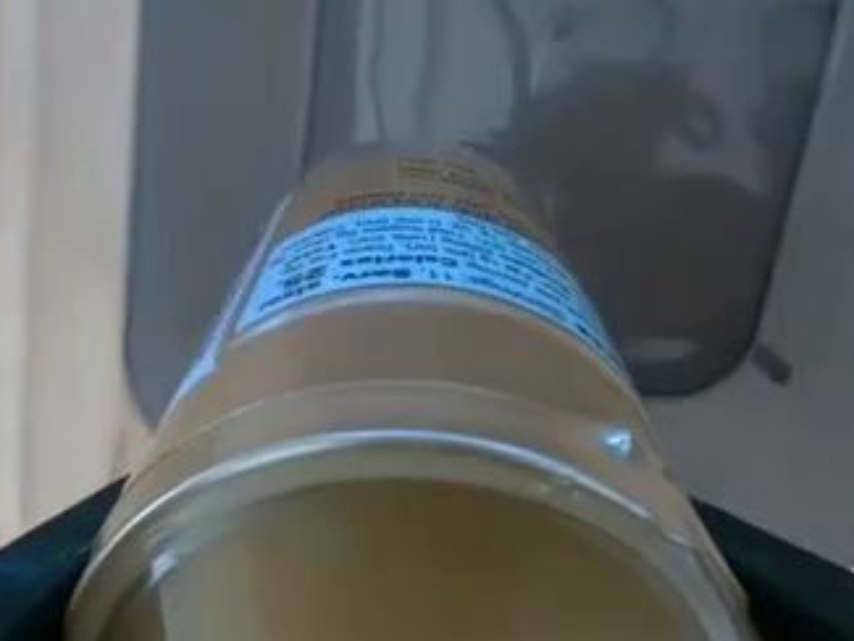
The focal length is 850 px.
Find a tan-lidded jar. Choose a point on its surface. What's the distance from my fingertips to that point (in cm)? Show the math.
Where the fingertips would meet: pixel (391, 526), depth ≈ 11.0 cm
Tan-lidded jar: pixel (413, 639), depth ≈ 7.1 cm
Forward = object depth − fingertip depth = 7.1 − 11.0 = -3.9 cm
Right of the fingertips ≈ -0.2 cm
Down from the fingertips ≈ 0.3 cm
Straight-line distance = √(forward² + right² + down²) = √((-3.9)² + (-0.2)² + 0.3²) = 3.9 cm
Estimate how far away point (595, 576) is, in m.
0.07
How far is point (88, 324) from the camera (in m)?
0.26
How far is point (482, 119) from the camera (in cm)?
21.6
